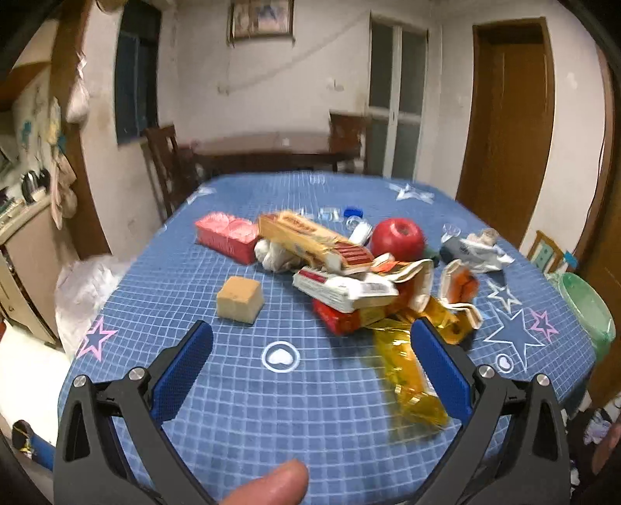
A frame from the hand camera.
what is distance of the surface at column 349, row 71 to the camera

~176.5 centimetres

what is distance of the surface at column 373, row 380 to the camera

~18.9 centimetres

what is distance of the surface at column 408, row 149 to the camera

~234.5 centimetres

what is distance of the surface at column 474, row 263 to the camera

~32.3 centimetres

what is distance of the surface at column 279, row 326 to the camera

~24.1 centimetres

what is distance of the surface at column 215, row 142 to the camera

~145.1 centimetres

